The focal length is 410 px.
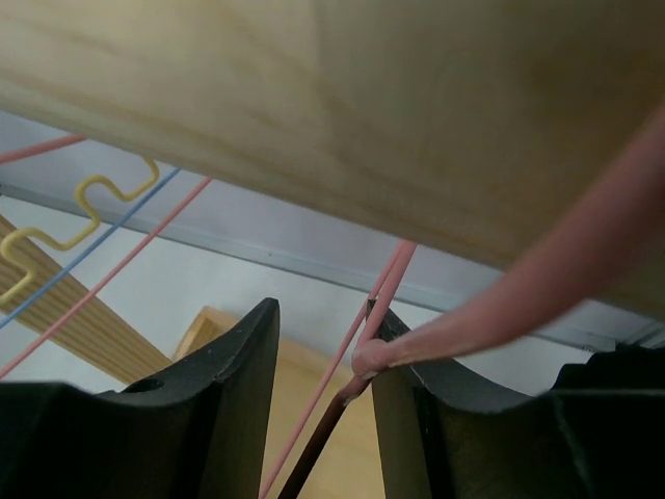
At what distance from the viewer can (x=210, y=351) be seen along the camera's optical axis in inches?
3.70

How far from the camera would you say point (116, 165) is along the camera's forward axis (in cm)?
60.7

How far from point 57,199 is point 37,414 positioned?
904 mm

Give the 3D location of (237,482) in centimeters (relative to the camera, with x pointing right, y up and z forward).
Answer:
(-2.0, -4.8, 8.4)

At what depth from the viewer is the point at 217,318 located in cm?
57.0

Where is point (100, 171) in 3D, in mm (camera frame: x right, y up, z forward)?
(-368, 130, 640)

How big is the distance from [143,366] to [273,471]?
193mm

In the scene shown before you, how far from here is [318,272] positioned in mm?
658

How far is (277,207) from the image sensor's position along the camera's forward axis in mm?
571

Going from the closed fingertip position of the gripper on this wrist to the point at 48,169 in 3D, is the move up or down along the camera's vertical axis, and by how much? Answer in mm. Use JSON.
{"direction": "up", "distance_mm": 163}

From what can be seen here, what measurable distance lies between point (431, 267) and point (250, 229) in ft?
0.934

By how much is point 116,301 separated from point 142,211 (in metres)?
0.165

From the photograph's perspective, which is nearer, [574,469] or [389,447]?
[574,469]

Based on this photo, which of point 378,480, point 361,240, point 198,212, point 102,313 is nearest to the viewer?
point 102,313

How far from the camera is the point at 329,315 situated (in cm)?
61.9

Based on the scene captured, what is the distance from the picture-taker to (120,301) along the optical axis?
0.647 m

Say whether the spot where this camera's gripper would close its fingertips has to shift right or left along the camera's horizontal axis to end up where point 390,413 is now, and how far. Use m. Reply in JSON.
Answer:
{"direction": "right", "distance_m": 0.018}

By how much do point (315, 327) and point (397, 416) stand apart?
0.525 metres

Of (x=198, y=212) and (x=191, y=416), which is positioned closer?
(x=191, y=416)

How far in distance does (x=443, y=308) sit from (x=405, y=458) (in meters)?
0.557

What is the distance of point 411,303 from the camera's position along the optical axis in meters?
0.625

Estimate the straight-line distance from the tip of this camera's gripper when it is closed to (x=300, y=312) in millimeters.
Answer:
481

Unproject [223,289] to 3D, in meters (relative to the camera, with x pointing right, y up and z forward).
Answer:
(-0.173, -0.058, 0.650)

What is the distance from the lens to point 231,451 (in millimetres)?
79

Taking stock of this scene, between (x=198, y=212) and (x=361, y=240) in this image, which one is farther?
(x=198, y=212)

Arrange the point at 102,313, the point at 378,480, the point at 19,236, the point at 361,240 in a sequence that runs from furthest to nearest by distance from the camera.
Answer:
1. the point at 361,240
2. the point at 378,480
3. the point at 102,313
4. the point at 19,236

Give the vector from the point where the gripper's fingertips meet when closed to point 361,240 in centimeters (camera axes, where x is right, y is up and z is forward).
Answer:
(4.4, 3.8, 42.5)
